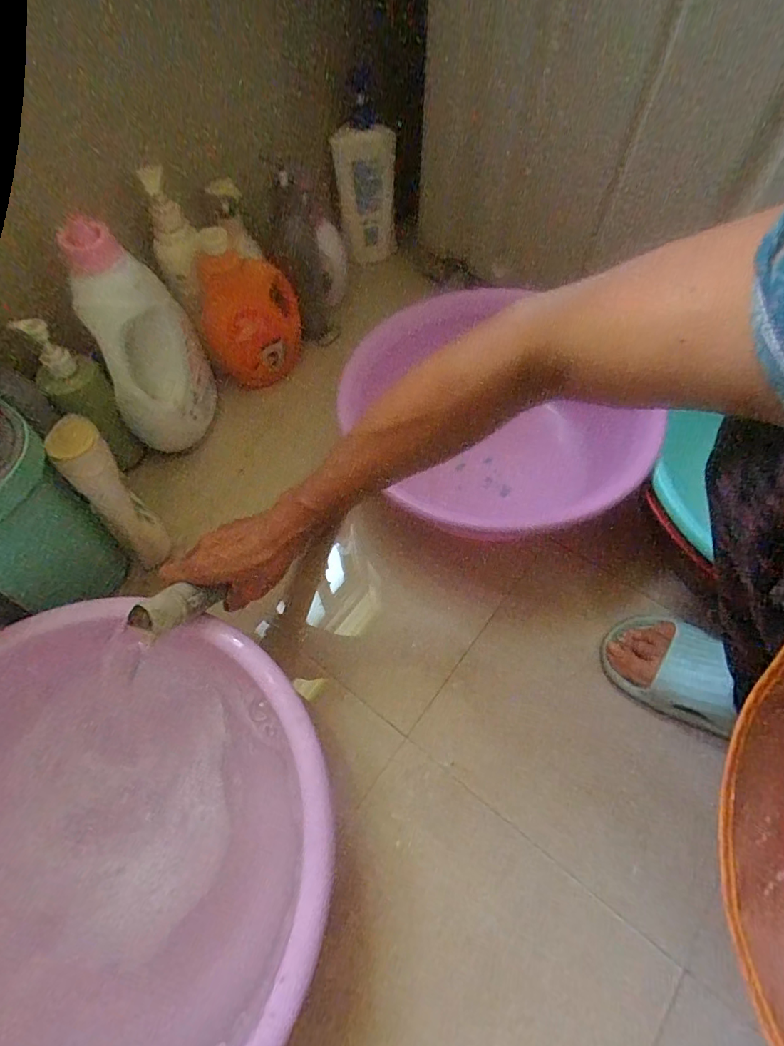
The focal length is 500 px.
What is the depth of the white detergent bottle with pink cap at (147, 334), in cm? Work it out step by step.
Opposite edges: (80, 214), (186, 451)
Physical size: about 32.5 cm
Apparent size = sqrt((186 - 80)^2 + (451 - 214)^2) = 260 px
Distance = focal length * physical size / apparent size = 500 * 32.5 / 260 = 62.5 cm
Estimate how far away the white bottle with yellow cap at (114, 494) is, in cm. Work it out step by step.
Opposite edges: (56, 422), (162, 563)
Physical size: about 18.7 cm
Apparent size = sqrt((162 - 56)^2 + (563 - 422)^2) = 176 px
Distance = focal length * physical size / apparent size = 500 * 18.7 / 176 = 53.1 cm
